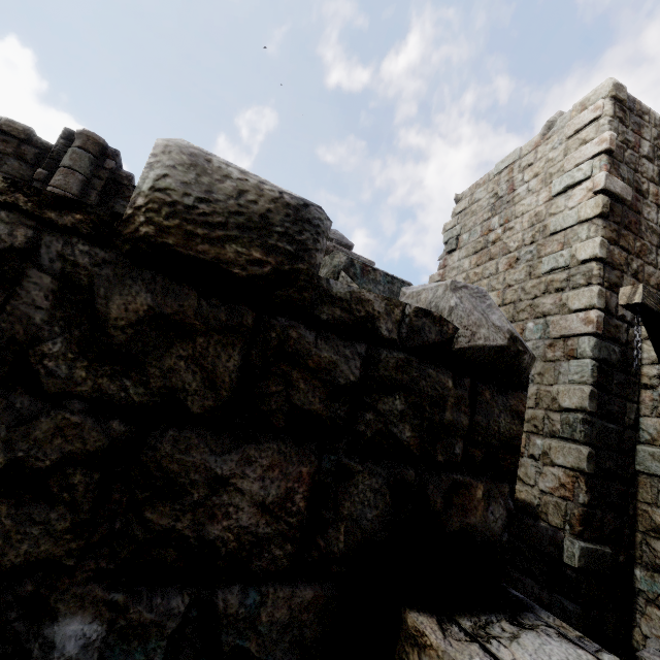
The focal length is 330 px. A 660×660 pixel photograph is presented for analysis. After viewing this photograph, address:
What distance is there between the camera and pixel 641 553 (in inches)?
183

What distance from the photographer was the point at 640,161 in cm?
609

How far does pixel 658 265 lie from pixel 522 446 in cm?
402

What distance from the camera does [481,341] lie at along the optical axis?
1.64 m

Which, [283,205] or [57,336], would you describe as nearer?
[57,336]

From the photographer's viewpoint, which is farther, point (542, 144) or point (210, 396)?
point (542, 144)

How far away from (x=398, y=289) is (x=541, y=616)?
232 centimetres

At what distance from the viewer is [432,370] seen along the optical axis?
5.13ft

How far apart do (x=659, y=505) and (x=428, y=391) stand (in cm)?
562

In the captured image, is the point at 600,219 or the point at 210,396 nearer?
the point at 210,396

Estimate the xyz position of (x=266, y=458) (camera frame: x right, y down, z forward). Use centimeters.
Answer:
(-23, 46, 119)

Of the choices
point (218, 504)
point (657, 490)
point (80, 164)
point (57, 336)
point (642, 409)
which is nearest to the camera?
point (57, 336)

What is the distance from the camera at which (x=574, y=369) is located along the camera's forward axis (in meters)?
5.12

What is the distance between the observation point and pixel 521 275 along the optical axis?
6.75 meters

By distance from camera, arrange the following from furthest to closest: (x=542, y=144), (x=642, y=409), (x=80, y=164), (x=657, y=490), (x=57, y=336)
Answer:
(x=80, y=164)
(x=542, y=144)
(x=642, y=409)
(x=657, y=490)
(x=57, y=336)

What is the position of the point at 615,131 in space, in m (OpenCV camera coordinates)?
(5.15, -3.59, 5.96)

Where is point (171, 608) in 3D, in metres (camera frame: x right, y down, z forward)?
(-0.49, 0.86, 1.02)

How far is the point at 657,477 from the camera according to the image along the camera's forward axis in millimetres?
4738

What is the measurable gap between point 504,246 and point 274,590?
803 centimetres

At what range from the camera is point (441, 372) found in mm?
1590

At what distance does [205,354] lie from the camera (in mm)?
1128

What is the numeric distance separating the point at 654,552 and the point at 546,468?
5.07 ft

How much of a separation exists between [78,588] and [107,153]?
11.2m
